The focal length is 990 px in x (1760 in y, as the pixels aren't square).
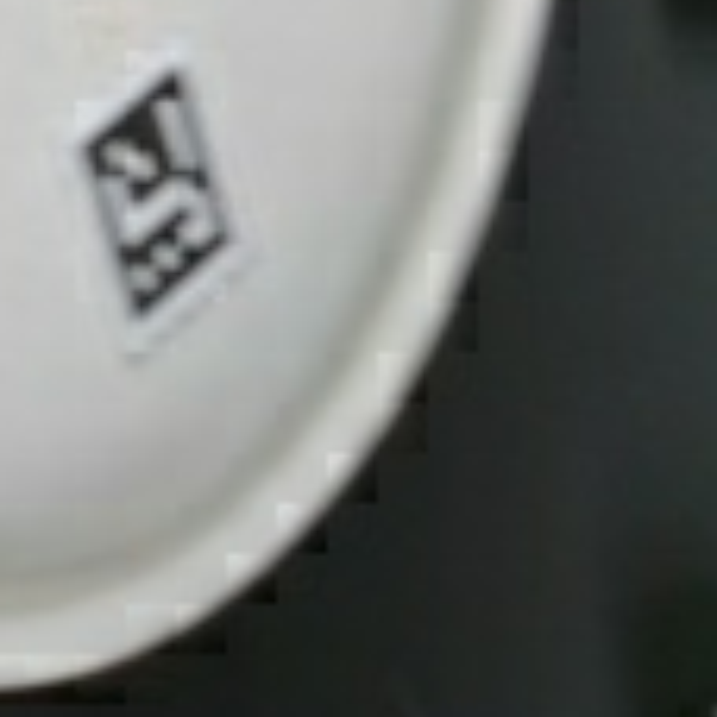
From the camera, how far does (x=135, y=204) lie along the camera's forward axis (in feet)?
0.579

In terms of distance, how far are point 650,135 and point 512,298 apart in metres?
0.032

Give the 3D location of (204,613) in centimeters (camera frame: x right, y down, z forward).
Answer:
(-2.9, 2.7, 18.9)

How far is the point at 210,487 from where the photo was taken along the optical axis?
0.177 m

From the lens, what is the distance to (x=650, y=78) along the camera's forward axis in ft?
0.631

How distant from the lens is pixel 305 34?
17.8 cm

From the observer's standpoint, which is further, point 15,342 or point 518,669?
point 518,669

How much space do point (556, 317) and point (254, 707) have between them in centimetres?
7.2

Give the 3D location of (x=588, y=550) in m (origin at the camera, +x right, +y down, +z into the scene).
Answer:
(0.046, 0.021, 0.200)

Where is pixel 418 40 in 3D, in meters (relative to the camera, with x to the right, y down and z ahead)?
(0.011, -0.033, 0.180)

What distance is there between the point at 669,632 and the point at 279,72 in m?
0.101

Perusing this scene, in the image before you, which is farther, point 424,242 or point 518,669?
point 518,669

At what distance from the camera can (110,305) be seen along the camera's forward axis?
17.7 cm

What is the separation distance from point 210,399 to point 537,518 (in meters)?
0.066

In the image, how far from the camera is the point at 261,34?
177 mm

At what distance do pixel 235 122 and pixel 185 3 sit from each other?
15 millimetres

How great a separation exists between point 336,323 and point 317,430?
0.013 metres

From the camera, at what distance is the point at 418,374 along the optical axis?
191 mm

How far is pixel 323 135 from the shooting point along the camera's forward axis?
18.0 centimetres

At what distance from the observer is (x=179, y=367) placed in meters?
0.179
